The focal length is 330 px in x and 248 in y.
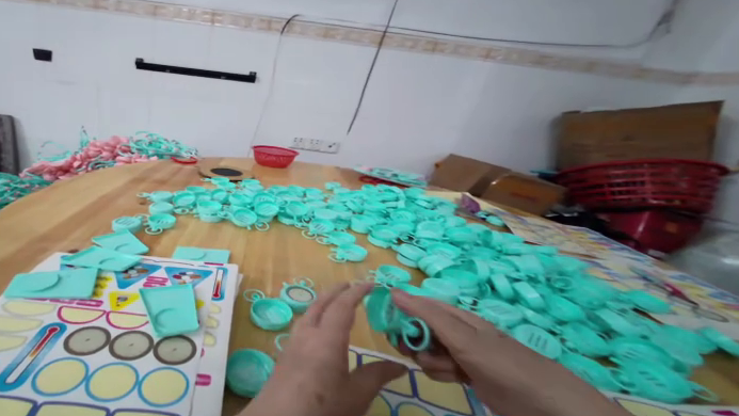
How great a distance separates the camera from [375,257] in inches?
24.66

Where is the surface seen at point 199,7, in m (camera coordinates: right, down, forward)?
(-0.660, -1.103, 1.180)

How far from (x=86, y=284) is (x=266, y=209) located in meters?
0.392

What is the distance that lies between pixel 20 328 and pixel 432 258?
0.560 metres

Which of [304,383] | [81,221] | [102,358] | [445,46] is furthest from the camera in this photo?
[445,46]

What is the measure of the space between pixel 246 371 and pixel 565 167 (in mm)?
2286

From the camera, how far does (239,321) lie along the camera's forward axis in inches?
14.50

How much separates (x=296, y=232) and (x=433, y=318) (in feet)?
1.317

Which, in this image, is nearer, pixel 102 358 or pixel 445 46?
pixel 102 358

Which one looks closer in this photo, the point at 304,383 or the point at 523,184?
the point at 304,383

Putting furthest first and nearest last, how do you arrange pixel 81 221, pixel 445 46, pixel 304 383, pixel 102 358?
pixel 445 46
pixel 81 221
pixel 102 358
pixel 304 383

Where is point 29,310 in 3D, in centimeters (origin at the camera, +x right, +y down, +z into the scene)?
(-31.0, 13.4, 23.5)

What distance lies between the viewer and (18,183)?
2.891ft

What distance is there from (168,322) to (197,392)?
0.082m

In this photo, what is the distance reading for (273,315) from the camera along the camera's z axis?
0.378 metres

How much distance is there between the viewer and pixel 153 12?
113.8cm

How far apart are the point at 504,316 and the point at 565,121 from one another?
1.884 metres

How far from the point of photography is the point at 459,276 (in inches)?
23.28

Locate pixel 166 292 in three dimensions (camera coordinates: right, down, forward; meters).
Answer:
(-0.211, 0.125, 0.319)

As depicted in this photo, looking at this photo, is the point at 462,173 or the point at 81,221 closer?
the point at 81,221

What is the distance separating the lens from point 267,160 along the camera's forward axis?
109.2 centimetres

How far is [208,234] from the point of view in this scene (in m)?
0.533

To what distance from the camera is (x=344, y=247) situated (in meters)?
0.615
